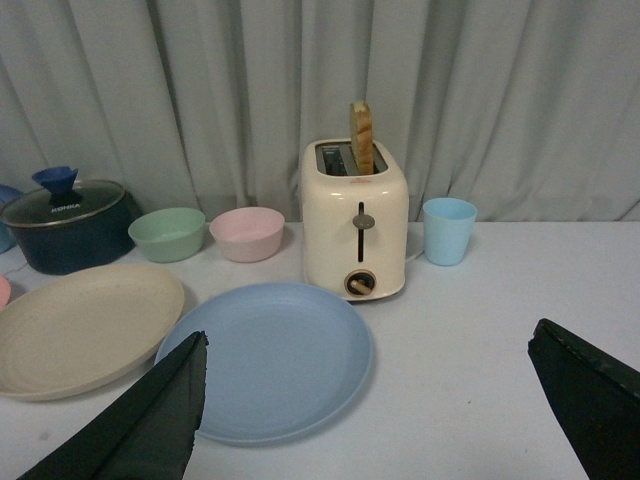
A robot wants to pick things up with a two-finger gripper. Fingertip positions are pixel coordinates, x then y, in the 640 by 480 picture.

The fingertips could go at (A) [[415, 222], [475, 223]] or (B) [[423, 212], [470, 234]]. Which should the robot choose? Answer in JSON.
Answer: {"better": "A", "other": "blocked"}

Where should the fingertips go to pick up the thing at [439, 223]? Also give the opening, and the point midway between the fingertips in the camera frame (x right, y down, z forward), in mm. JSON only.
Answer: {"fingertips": [[416, 219], [478, 229]], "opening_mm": 90, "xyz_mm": [186, -31, 591]}

